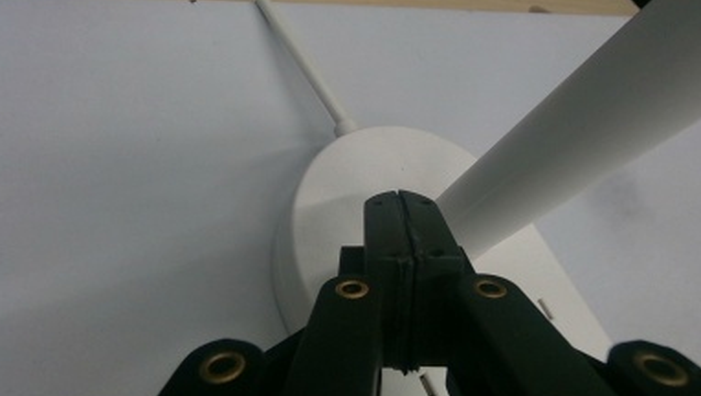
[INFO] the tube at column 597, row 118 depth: 7 centimeters.
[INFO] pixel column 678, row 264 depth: 23 centimeters.
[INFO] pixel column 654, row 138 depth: 7 centimeters.
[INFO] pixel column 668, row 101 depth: 7 centimeters.
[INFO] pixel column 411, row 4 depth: 31 centimeters.
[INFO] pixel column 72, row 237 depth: 13 centimeters.
